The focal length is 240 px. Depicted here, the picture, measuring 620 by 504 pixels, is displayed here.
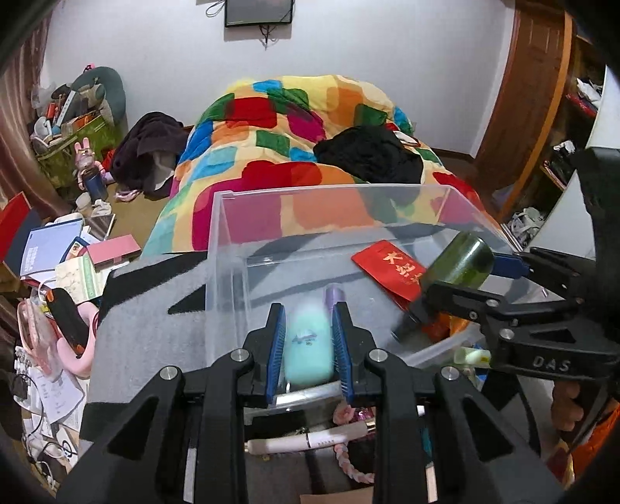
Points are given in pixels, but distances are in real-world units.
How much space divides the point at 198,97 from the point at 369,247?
5.330 ft

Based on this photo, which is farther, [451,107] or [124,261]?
[451,107]

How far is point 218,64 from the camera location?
1086mm

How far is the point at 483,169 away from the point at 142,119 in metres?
2.663

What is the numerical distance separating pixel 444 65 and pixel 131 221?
2249mm

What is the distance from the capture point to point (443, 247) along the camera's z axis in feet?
0.871

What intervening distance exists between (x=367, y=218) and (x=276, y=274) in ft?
0.359

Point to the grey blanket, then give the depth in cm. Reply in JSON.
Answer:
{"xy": [155, 330], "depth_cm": 16.0}

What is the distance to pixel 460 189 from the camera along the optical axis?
0.591 m

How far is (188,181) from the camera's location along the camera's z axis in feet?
1.682

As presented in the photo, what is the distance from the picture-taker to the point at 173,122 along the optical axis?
730 mm

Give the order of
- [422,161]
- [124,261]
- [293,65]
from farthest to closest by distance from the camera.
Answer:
[293,65]
[422,161]
[124,261]

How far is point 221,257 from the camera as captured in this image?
0.150 metres

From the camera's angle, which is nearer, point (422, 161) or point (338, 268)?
point (338, 268)

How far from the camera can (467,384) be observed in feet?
0.187

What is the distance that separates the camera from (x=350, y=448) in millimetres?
116

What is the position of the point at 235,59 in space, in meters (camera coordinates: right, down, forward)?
(-0.475, -1.207, 1.093)

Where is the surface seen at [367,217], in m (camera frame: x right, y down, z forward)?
(0.059, -0.034, 0.240)

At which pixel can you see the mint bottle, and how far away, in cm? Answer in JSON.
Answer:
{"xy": [309, 347], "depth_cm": 10.3}
